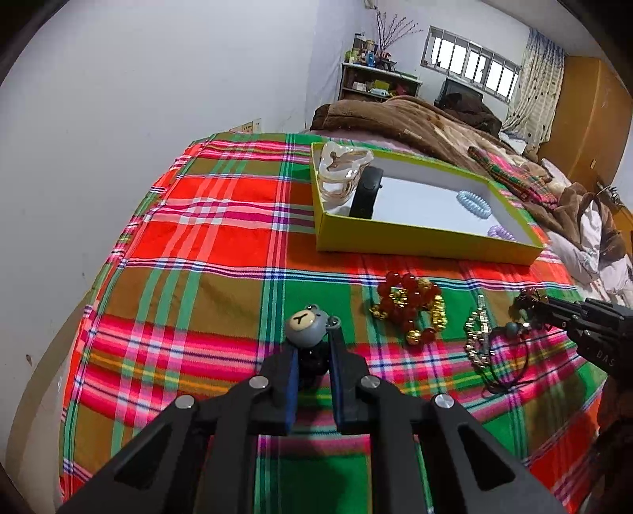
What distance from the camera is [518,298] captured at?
0.170 metres

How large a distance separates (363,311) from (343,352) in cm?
6.0

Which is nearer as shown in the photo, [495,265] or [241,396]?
[241,396]

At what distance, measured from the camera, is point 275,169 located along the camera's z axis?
26.4 cm

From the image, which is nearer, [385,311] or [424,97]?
[385,311]

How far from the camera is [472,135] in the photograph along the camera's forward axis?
2.696 feet

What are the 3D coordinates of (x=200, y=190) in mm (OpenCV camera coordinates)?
(-114, -82, 219)

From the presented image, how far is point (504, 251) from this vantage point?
0.620ft

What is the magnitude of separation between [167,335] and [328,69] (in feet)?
7.014

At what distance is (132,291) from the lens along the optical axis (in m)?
0.135

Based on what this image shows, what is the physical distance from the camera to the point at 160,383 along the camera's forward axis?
104 millimetres

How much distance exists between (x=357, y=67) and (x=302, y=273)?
2.380 m

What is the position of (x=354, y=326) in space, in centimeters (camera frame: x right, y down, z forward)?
(2.6, 3.3, 14.6)

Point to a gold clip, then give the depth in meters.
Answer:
(477, 336), 0.146 meters

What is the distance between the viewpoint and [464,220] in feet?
0.800

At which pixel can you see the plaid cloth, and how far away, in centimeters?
(222, 237), 17.8 centimeters

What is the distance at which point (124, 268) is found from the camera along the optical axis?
14.6 centimetres

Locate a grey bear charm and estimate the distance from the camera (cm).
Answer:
(307, 326), 10.3 cm

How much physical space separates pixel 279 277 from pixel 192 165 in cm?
20.9

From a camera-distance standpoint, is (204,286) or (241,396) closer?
(241,396)
